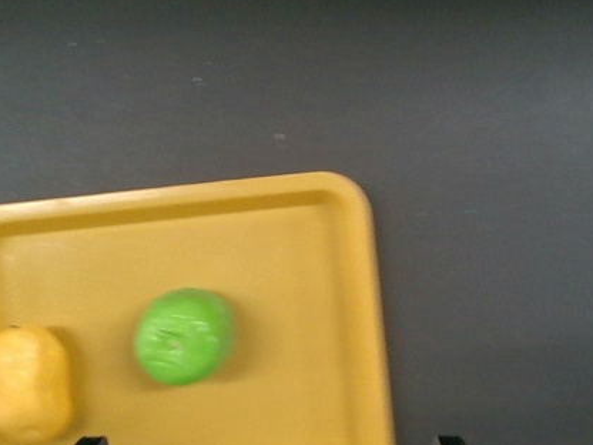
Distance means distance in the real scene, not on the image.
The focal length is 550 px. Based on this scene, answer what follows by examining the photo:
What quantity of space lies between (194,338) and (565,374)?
31.7 cm

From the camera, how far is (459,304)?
1.522 ft

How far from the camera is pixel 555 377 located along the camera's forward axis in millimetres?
465

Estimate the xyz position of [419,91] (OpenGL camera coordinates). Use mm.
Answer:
(103, 109, -470)

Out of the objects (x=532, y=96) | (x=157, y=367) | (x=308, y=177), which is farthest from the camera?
(x=532, y=96)

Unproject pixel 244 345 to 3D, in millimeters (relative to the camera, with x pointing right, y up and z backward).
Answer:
(-43, -102, -451)

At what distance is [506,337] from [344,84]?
0.833 feet

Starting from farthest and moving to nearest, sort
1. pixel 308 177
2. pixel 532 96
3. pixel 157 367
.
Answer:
pixel 532 96, pixel 308 177, pixel 157 367

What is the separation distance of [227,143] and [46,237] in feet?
0.546

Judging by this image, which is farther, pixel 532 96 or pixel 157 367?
pixel 532 96

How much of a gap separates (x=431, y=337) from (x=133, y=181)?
0.919 feet

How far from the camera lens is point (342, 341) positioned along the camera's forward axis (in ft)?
1.490

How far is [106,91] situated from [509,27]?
341 mm

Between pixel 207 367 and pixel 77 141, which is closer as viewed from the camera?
pixel 207 367

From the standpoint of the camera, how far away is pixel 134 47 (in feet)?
1.512

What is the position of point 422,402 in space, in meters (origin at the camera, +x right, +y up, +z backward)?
(0.108, -0.154, -0.459)

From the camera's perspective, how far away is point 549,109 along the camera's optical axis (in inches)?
18.65

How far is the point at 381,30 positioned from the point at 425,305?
0.233 m

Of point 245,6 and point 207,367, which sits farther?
point 245,6

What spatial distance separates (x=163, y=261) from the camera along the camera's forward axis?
45.2cm

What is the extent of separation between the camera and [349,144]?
46.5 centimetres

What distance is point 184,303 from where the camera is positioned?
40.8 centimetres

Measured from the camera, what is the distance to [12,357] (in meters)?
0.391
